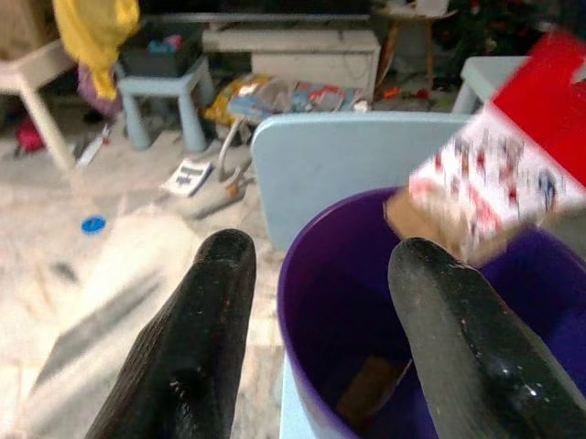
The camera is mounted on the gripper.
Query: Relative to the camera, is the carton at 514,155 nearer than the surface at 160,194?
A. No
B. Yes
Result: B.
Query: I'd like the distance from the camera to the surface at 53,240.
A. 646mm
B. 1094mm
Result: B.
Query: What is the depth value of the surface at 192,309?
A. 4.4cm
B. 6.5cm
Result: B.
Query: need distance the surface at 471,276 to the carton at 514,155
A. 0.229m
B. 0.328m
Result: A.
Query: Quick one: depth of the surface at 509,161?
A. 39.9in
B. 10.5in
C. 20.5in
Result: B.
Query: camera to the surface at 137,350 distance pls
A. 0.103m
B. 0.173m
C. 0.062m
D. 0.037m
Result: C.
